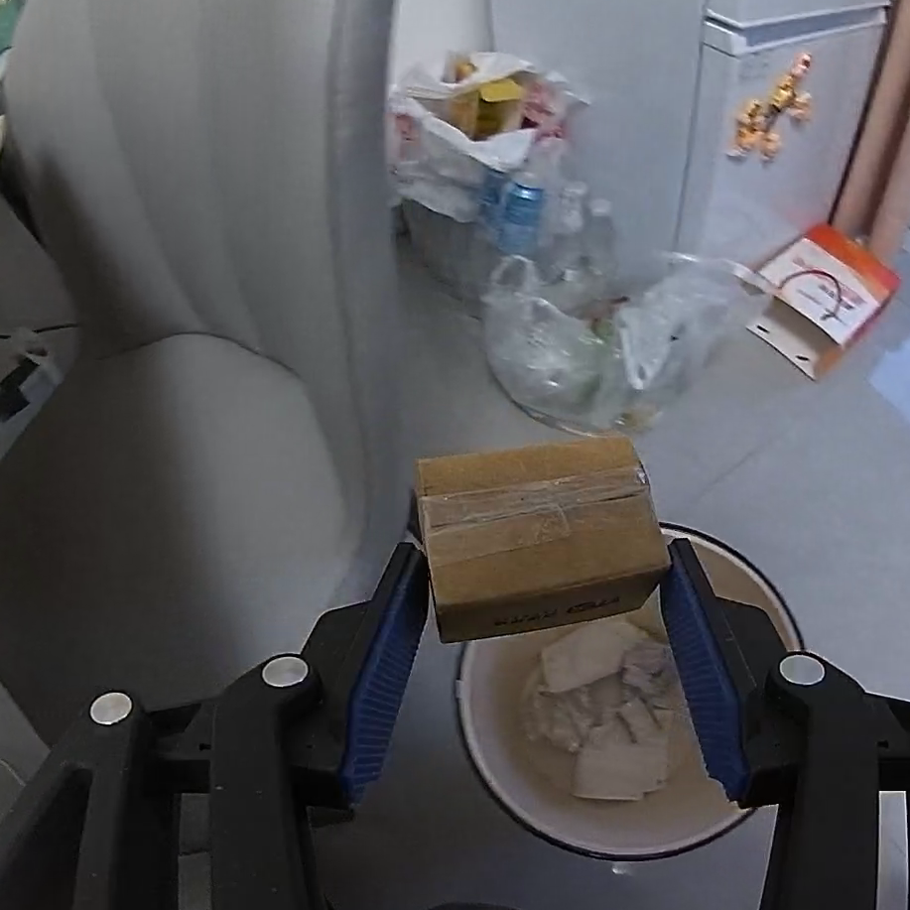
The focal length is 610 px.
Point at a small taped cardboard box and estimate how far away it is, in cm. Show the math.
Location: (548, 535)
Endpoints: (426, 552), (656, 519)
Span in the image = sqrt((656 - 426)^2 + (552 - 519)^2) = 232 px
Actual span ≈ 4.4 cm
Distance = focal length * actual span / span in the image = 610 * 4.4 / 232 = 11.6 cm
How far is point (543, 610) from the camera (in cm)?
11.4
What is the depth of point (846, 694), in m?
0.07
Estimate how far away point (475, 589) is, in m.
0.10
